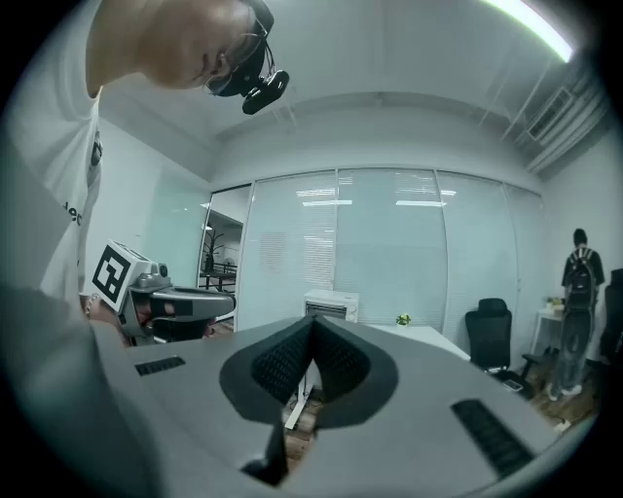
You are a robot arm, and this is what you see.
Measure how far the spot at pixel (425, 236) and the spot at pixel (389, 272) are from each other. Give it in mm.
451 millimeters
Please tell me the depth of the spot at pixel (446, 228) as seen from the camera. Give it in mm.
1028 millimeters
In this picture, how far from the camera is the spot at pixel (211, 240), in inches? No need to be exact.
76 inches
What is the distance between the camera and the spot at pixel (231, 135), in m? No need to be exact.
1.92 meters
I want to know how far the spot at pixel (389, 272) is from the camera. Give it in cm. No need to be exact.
112 centimeters
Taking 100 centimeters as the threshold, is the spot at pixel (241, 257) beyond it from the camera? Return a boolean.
True
